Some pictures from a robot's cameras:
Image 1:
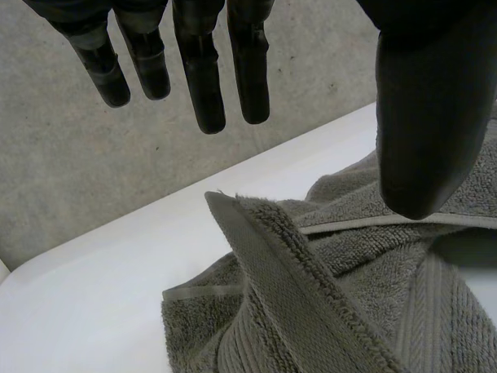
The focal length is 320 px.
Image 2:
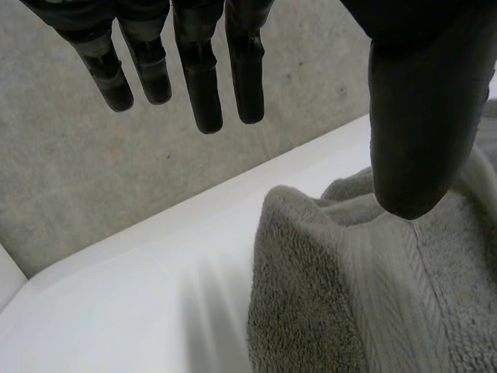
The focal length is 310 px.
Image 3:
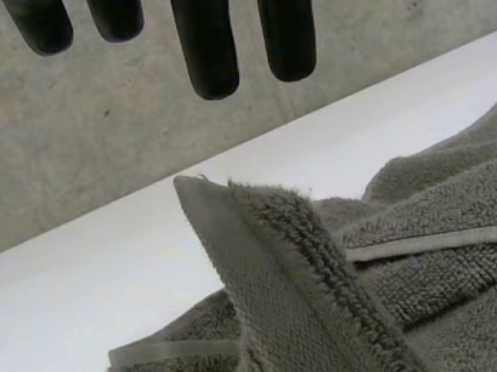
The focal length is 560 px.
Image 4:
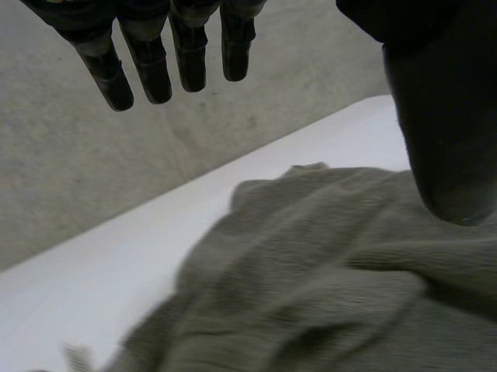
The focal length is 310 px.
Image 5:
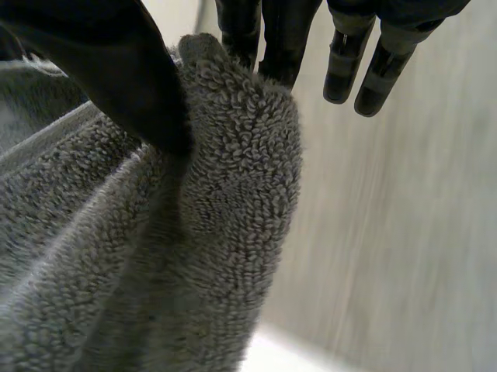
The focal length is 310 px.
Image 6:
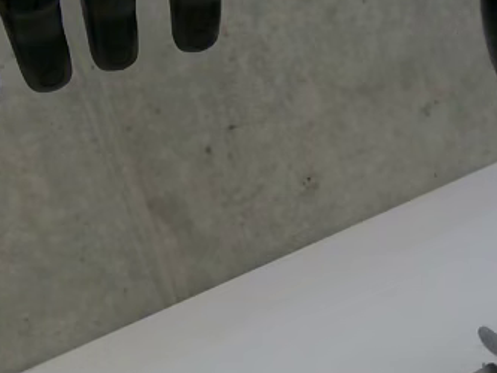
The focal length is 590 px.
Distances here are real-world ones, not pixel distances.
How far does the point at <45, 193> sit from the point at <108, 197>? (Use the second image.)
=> Somewhere around 116 millimetres.
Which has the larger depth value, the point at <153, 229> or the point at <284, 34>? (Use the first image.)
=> The point at <284, 34> is further.
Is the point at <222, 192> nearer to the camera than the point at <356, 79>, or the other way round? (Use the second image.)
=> Should be the point at <222, 192>.
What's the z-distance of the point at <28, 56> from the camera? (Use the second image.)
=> About 538 millimetres from the camera.
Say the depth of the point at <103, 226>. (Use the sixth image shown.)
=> Its depth is about 635 millimetres.
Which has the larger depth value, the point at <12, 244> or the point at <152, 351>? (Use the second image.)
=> The point at <12, 244>, it's more distant.
